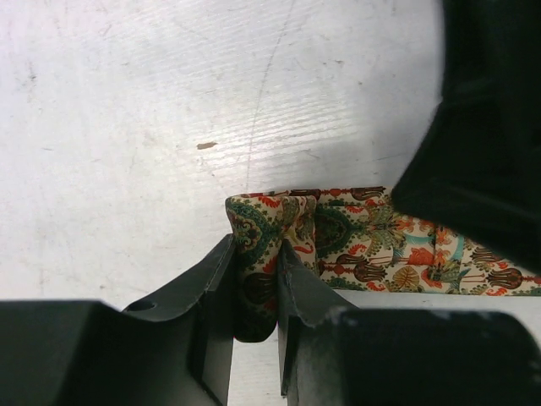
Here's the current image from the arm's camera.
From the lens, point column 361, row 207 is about 7.4 inches away.
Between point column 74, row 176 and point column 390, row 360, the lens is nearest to point column 390, row 360.
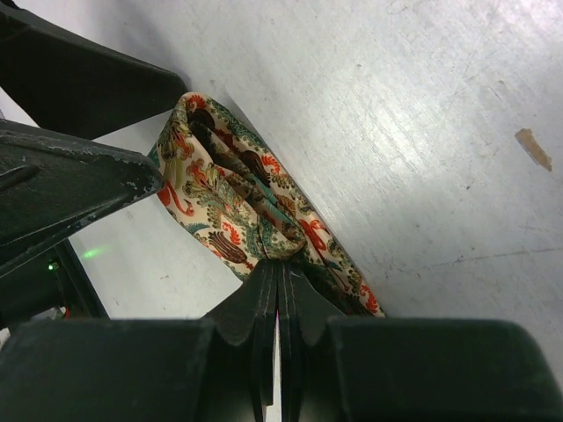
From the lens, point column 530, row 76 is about 3.3 inches away.
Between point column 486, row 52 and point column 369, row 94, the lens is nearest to point column 486, row 52.
